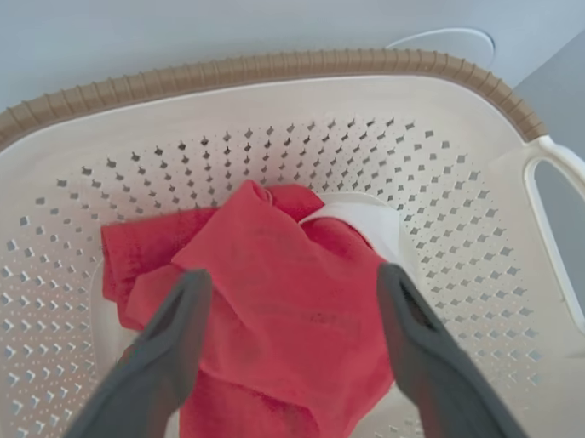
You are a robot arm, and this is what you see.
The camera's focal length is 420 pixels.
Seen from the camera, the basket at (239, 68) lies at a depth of 18.2 centimetres.
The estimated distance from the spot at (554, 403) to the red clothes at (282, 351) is 13.4 centimetres.
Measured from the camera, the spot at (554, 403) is 19.6 centimetres away.
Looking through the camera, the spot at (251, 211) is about 20.7 centimetres away.
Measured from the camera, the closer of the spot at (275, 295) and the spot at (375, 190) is the spot at (275, 295).
